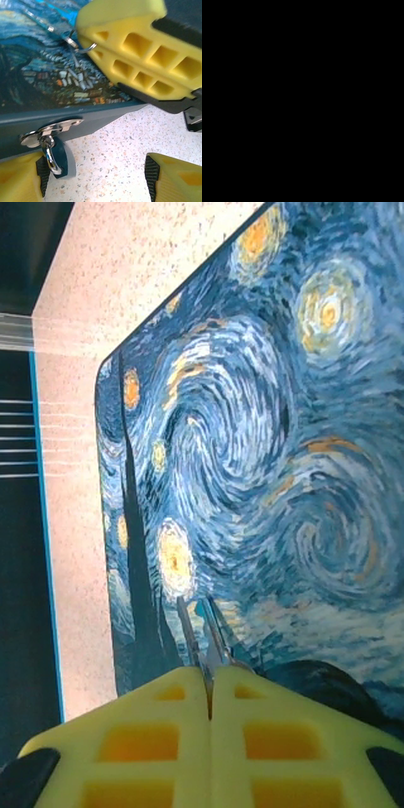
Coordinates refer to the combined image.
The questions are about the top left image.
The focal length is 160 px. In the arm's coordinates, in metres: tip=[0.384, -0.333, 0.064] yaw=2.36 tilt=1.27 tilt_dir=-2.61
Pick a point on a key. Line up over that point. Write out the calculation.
Key: at (70, 41)
Where the gripper would land: (55, 179)
Error right in the image ≈ -0.042 m, ignoring height (the point only appears right of the landing spot because of the viewpoint)
Error up in the image ≈ 0.043 m
Image right, in the arm's axes = (cos(yaw), sin(yaw)) = (cos(2.36), sin(2.36)) = (-0.710, 0.704)
Image up, in the arm's axes = (-sin(yaw), cos(yaw)) = (-0.704, -0.710)
Move = error right × image right + error up × image up = -0.042 × (-0.710, 0.704) + 0.043 × (-0.704, -0.710) = (0.000, -0.060) m
Target = tip + move = (0.384, -0.333) + (0.000, -0.060) = (0.384, -0.393) m
Distance to move = √(0.000² + (-0.060)²) = 0.060 m
Lined up already (within 0.02 m)? 0.060 ≥ 0.02, so no
